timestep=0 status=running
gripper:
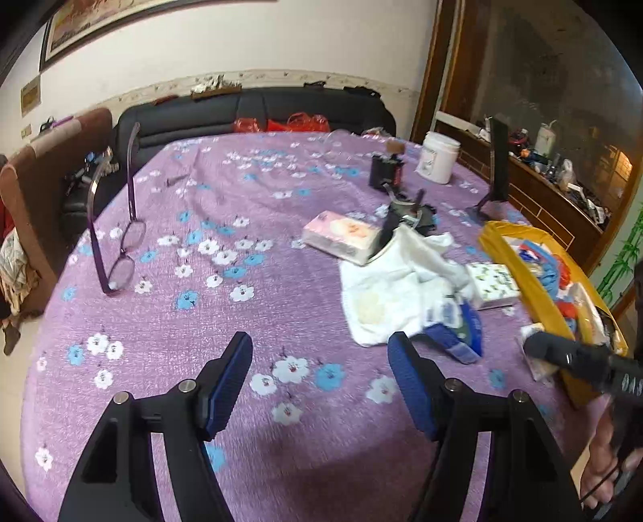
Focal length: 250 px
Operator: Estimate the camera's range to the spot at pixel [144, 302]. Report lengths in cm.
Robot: Approx. 19.3 centimeters
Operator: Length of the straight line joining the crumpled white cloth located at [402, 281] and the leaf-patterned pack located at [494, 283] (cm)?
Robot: Approx. 12.7 centimeters
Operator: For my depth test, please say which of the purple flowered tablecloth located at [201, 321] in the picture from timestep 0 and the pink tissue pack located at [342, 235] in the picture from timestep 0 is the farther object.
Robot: The pink tissue pack
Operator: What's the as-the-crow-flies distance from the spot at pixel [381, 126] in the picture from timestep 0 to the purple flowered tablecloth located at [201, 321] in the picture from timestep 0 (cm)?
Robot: Approx. 167.1 centimeters
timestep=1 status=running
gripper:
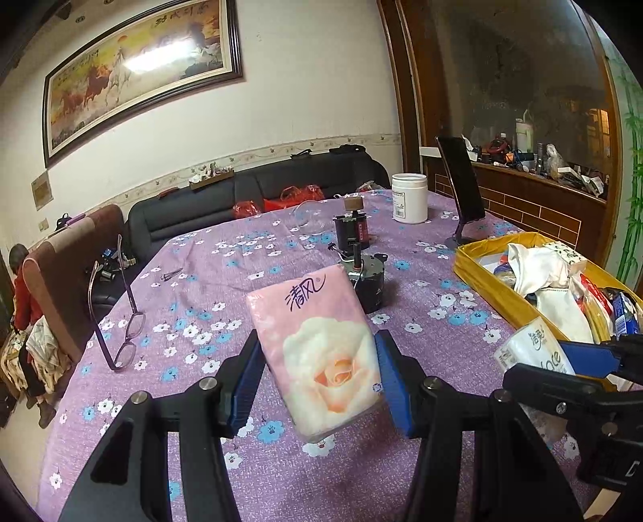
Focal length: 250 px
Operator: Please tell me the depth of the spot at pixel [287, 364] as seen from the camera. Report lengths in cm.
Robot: Approx. 10.1 centimeters
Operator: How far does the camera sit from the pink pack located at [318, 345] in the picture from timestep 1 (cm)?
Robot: Approx. 10.5 centimeters
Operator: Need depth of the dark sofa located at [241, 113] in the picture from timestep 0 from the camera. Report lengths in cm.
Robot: Approx. 115.4 centimeters
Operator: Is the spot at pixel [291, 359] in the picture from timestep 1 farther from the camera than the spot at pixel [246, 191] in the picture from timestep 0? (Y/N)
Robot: N
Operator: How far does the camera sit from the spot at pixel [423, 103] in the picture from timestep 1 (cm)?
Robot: Approx. 123.2 centimeters
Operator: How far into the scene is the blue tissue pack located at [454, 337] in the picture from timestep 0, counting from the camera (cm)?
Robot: Approx. 16.9 centimeters
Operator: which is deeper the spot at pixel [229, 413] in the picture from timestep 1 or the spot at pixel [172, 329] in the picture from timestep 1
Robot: The spot at pixel [172, 329] in the picture from timestep 1
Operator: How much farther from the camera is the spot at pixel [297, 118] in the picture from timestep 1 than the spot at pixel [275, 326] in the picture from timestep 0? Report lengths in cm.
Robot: 134.8 centimeters
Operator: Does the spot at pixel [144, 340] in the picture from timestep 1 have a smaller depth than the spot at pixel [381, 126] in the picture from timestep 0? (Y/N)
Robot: Y
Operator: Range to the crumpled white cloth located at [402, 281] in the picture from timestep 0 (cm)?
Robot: Approx. 22.4 centimeters
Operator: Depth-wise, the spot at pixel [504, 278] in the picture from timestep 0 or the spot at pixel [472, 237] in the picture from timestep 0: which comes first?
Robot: The spot at pixel [504, 278] in the picture from timestep 0
